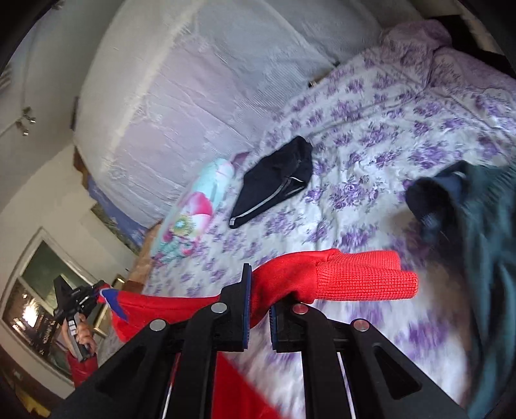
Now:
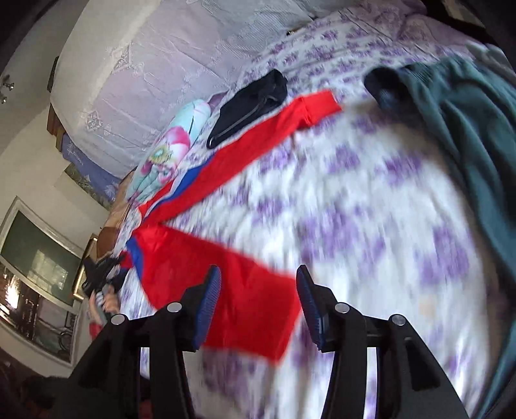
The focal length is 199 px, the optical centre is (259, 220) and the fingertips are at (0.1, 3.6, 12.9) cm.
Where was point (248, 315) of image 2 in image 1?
out of view
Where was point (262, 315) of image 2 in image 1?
out of view
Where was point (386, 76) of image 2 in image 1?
[434, 191]
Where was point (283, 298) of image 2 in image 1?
out of view
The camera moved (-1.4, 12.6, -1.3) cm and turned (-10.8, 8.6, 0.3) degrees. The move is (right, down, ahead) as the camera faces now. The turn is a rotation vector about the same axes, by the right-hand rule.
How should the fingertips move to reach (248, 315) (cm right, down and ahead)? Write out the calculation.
In image 1: out of view, so can't triangulate
Depth by eye ~ 15.8 cm
Right of the camera ~ -0.9 cm
Down from the camera ~ 8.3 cm
From the fingertips = (right, down, depth) - fingertips = (-0.9, 8.3, 15.8) - (0.1, 3.6, 12.9) = (-1.0, 4.7, 2.9) cm
Would the fingertips close on that exact spot? no
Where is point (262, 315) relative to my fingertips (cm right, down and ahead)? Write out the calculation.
In image 1: out of view, so can't triangulate
Depth by eye ~ 15.3 cm
Right of the camera ~ 0.3 cm
Down from the camera ~ 7.9 cm
From the fingertips = (right, down, depth) - fingertips = (0.3, 7.9, 15.3) - (0.1, 3.6, 12.9) = (0.2, 4.3, 2.4) cm
Would the fingertips close on that exact spot? no
